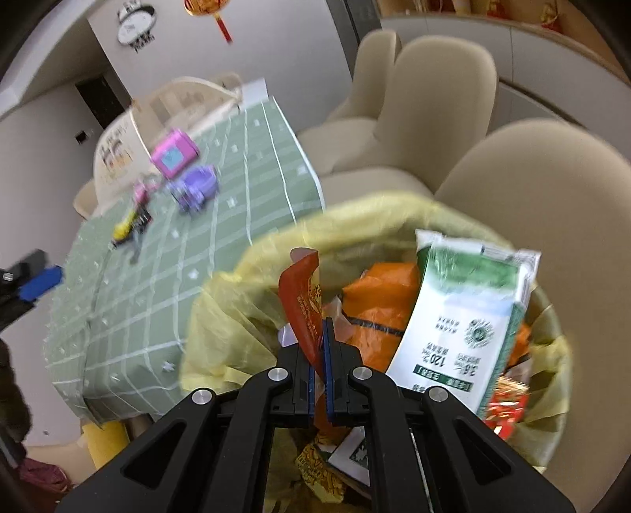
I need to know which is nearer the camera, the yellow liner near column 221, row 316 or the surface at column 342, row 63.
The yellow liner near column 221, row 316 is in front.
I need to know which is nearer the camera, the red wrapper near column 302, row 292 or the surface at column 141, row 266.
The red wrapper near column 302, row 292 is in front.
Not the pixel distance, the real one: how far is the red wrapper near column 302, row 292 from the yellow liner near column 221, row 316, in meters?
Around 0.058 m.
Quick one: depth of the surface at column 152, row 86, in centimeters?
I'd estimate 126.8 cm.
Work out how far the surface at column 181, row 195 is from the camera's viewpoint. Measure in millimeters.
The camera is 277 mm from the surface at column 181, row 195.
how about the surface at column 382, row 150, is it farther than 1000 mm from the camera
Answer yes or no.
no
